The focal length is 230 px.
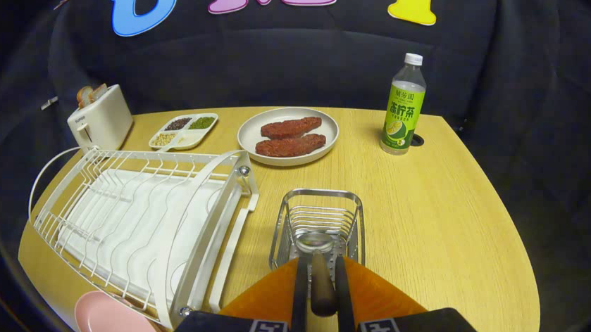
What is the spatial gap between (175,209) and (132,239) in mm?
195

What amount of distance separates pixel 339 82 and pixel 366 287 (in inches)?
25.01

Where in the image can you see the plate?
(113, 329)

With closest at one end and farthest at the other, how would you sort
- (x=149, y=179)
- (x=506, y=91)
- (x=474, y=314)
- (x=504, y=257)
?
(x=474, y=314) → (x=504, y=257) → (x=149, y=179) → (x=506, y=91)

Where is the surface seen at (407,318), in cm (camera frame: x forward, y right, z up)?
(5.9, 3.9, -6.5)

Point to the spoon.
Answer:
[321, 274]

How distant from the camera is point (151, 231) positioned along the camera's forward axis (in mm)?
272

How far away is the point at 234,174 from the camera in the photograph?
0.270 metres

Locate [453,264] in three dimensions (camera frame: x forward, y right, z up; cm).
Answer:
(20.9, 19.0, -13.9)

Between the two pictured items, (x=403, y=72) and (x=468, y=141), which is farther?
(x=468, y=141)

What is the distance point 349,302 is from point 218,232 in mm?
216

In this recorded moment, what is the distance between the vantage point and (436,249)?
23.2 cm

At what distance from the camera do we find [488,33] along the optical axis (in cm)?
42.4

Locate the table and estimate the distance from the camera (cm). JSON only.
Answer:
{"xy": [444, 225], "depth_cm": 26.0}

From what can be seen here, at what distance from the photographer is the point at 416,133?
46.4 centimetres

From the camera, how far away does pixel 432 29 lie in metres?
0.470

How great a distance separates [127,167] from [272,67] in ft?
1.557

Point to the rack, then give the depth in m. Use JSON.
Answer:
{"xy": [141, 232], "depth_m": 0.269}

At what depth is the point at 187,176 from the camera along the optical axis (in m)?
0.363

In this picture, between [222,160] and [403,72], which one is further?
[403,72]

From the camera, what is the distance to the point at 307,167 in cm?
38.4

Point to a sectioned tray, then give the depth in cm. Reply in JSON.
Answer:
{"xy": [184, 131], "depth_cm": 49.8}

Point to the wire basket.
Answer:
(318, 221)
